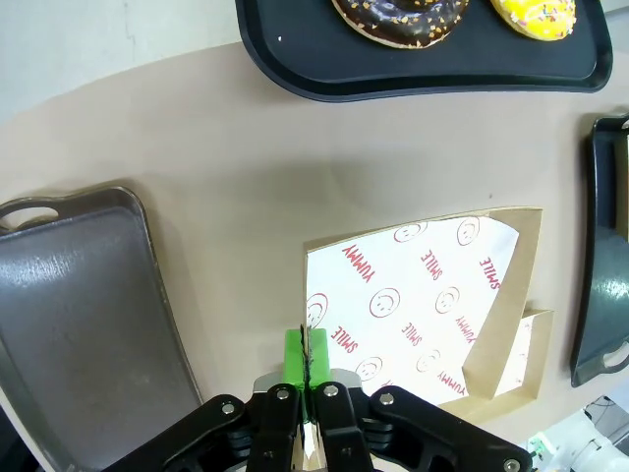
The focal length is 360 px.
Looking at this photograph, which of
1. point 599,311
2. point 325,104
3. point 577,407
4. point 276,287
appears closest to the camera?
point 325,104

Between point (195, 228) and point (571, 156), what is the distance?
0.428 meters

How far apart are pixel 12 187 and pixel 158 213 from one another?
0.179 meters

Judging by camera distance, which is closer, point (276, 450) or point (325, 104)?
point (276, 450)

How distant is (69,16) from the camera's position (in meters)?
0.242

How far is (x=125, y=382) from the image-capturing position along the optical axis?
331 millimetres

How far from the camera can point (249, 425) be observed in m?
0.092

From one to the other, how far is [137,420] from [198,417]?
0.348 m

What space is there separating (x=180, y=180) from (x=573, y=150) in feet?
1.434

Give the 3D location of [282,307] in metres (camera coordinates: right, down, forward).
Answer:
(-0.030, 0.063, 0.336)

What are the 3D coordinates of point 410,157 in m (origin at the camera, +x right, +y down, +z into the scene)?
(0.090, -0.077, 0.318)

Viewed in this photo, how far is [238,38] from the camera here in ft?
0.903

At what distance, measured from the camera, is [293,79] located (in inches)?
11.28

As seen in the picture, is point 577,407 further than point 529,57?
Yes

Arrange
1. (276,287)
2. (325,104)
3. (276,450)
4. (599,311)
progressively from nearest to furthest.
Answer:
(276,450) < (325,104) < (276,287) < (599,311)

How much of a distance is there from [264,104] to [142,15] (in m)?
0.153

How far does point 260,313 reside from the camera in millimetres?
335

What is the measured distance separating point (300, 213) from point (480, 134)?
198 mm

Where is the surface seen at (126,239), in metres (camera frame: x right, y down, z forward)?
(-0.174, -0.001, 0.299)

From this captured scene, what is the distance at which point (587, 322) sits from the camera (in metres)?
0.397

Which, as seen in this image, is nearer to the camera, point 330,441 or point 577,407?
point 330,441

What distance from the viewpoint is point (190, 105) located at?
28.4cm

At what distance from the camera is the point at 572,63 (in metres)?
0.315
